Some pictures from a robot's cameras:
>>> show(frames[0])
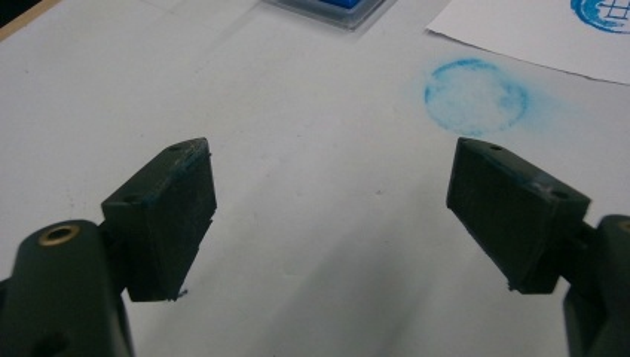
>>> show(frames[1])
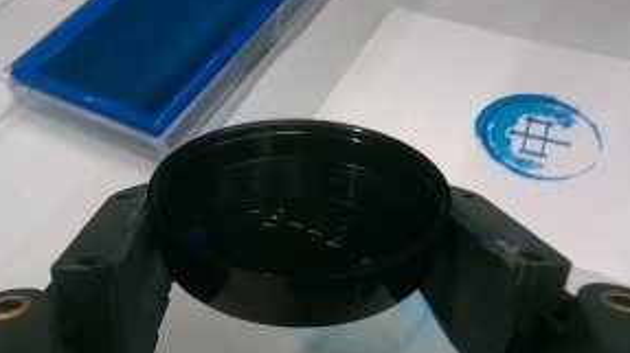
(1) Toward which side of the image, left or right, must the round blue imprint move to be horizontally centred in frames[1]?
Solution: Left.
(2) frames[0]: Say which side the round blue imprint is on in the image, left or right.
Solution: Right.
